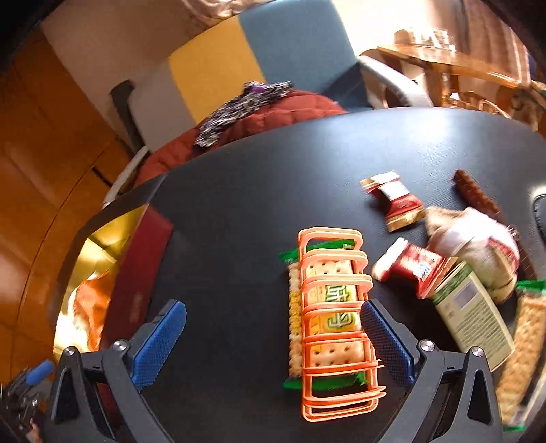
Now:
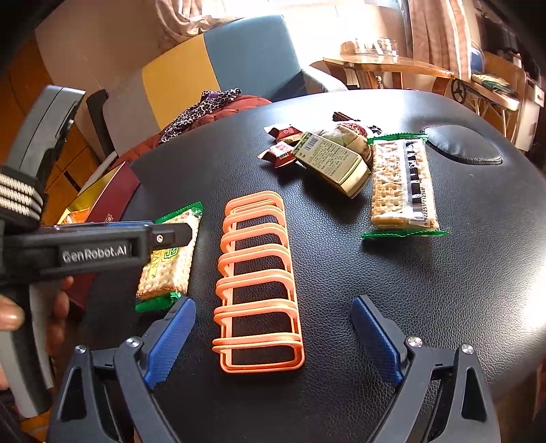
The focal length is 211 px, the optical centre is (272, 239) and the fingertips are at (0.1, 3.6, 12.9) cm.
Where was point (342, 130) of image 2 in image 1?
[498, 260]
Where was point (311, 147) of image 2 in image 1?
[463, 303]
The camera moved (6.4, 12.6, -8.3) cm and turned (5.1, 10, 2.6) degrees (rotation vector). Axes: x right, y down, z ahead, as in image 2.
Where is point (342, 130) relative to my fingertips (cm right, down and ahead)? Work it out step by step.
Same point in image 1: (498, 260)
Lens distortion: too large to triangulate
Depth by eye ≈ 18.2 cm
Right of the camera ≈ 7.1 cm
Down from the camera ≈ -11.0 cm
From the fingertips = (right, down, depth) − fingertips = (7.1, -11.0, 18.2) − (0.1, 3.6, 12.9) = (7.0, -14.6, 5.3) cm
Between the fingers? no
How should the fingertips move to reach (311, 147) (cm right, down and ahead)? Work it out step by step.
Same point in image 1: (463, 303)
Lens distortion: too large to triangulate
Depth by eye ≈ 17.8 cm
Right of the camera ≈ 3.6 cm
Down from the camera ≈ -8.5 cm
From the fingertips = (right, down, depth) − fingertips = (3.6, -8.5, 17.8) − (0.1, 3.6, 12.9) = (3.5, -12.1, 4.9) cm
Between the fingers? no
